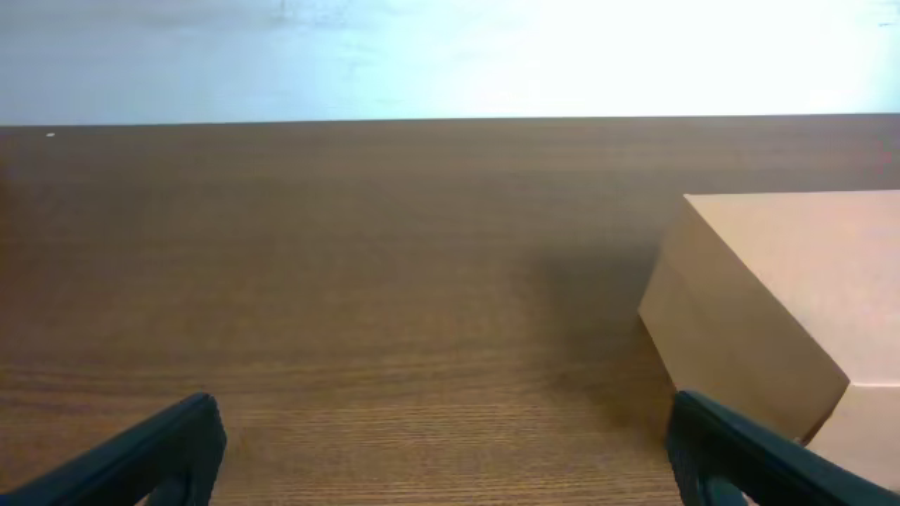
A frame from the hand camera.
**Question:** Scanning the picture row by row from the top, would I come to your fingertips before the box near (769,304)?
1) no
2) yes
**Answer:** 1

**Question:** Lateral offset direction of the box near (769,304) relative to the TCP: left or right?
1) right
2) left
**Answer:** 1

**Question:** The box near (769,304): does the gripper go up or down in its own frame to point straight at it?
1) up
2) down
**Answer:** 2

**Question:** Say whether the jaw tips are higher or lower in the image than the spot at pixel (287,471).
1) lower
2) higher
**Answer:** 2

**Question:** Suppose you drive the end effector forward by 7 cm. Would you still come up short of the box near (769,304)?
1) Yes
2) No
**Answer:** 1

